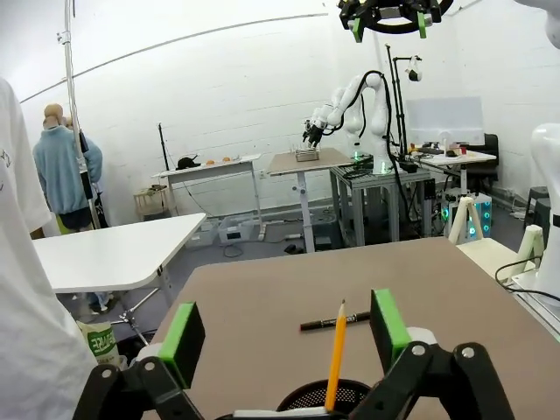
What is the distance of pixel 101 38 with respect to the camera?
3.643 metres

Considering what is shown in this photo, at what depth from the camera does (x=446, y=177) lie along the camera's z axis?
8.495ft

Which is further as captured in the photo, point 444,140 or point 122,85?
point 122,85

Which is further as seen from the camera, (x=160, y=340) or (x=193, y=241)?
(x=193, y=241)

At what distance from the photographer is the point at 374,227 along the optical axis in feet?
8.858

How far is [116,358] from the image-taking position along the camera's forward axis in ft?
4.798

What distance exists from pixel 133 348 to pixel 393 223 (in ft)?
6.919

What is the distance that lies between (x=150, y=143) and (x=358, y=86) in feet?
10.306

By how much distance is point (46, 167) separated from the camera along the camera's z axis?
2.002m

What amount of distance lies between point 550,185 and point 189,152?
4188mm

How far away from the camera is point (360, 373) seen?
0.355m

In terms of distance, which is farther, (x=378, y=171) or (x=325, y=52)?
(x=325, y=52)

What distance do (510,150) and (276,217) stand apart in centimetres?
314.6

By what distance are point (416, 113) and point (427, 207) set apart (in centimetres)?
77.0

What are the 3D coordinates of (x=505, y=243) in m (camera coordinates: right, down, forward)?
(2.116, 0.255, 2.488)

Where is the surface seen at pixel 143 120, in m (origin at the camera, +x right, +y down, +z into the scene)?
(-1.936, -1.352, 4.030)

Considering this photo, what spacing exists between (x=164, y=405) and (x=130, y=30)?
4.969 meters

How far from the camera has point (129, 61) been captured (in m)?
3.783

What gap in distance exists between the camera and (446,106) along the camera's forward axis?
208.0cm

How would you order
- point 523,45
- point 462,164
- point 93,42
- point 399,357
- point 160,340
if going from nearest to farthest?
1. point 399,357
2. point 160,340
3. point 462,164
4. point 523,45
5. point 93,42

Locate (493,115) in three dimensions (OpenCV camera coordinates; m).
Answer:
(2.580, -1.233, 3.149)

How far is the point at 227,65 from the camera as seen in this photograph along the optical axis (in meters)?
3.852

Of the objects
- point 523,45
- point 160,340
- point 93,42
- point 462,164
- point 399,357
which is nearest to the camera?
point 399,357
